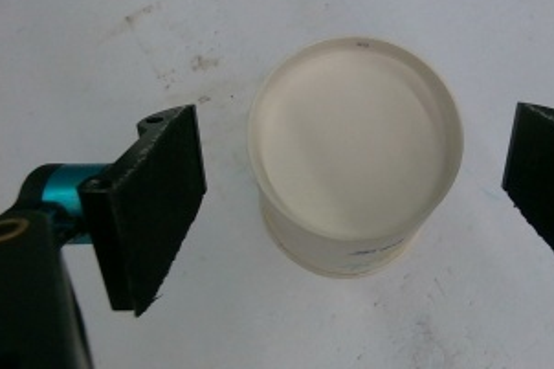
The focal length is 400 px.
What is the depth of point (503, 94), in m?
0.30
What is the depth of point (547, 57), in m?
0.31
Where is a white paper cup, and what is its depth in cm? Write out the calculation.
Position in the image: (362, 123)
Edge pixels: (261, 86), (429, 214)
Size in pixels = √((429 - 261)² + (214 - 86)²) = 211 px
Actual size ≈ 5.3 cm
Distance from the camera = focal length × actual size / size in pixels = 400 × 5.3 / 211 = 10.0 cm
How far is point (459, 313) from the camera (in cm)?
25.7
